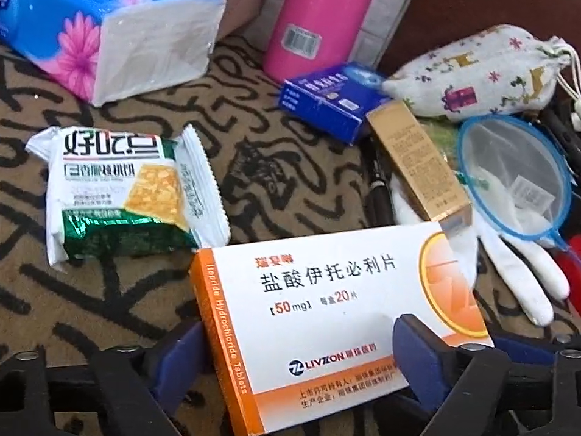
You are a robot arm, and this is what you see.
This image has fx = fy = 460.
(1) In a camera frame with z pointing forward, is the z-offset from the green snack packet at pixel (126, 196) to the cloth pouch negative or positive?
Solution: Positive.
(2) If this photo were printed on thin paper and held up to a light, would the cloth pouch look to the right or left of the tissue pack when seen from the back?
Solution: Left.
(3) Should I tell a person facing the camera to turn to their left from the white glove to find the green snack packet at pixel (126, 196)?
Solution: No.
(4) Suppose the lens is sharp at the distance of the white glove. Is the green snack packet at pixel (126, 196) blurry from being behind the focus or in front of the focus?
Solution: In front of the focus.
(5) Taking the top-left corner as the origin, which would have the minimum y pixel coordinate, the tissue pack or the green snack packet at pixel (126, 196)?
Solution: The tissue pack.
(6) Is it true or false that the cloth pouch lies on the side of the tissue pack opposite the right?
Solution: False.
